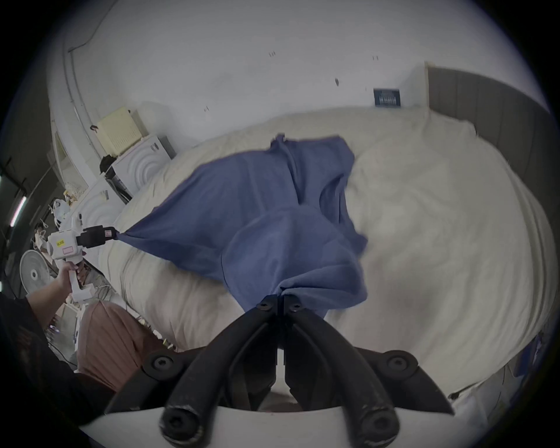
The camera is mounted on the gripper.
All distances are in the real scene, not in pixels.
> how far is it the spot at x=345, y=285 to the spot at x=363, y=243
about 0.115 m
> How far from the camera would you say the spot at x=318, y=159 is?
about 0.365 m
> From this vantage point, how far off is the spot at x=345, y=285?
about 0.121 m
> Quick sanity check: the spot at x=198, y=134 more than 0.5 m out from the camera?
yes
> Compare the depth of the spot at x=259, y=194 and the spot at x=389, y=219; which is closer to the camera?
the spot at x=389, y=219
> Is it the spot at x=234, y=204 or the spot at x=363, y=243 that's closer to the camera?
the spot at x=363, y=243
